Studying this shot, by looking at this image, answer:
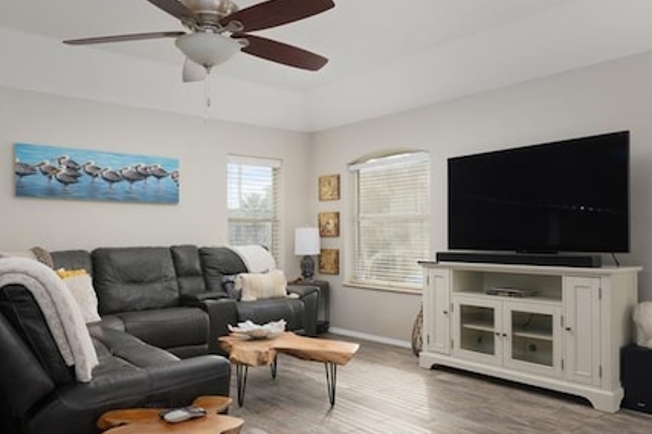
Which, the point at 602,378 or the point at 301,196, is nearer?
the point at 602,378

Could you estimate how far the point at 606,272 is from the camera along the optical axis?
3.51 meters

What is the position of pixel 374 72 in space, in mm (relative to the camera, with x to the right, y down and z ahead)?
(496, -1493, 5295)

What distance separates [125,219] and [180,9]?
9.76ft

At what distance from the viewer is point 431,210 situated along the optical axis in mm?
5214

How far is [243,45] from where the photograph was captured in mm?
2828

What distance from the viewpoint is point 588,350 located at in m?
3.59

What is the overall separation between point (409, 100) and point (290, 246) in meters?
2.29

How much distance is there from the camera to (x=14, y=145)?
14.0 feet

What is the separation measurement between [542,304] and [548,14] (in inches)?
86.4

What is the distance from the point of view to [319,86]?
5.86m

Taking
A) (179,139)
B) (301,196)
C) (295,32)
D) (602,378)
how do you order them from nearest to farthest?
(602,378)
(295,32)
(179,139)
(301,196)

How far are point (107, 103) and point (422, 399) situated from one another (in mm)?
3933

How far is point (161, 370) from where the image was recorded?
2.18 metres

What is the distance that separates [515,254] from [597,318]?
812mm

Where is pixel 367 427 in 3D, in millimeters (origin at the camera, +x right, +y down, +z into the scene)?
(255, 1323, 3129)

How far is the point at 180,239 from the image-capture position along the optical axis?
17.5 ft

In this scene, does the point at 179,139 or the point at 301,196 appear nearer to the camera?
the point at 179,139

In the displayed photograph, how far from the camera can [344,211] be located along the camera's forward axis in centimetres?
607

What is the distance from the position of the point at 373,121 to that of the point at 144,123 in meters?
2.50

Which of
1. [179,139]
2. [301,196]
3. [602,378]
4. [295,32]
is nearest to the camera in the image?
[602,378]

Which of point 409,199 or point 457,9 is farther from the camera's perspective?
point 409,199

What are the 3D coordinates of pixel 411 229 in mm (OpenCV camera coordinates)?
(916, 146, 5494)
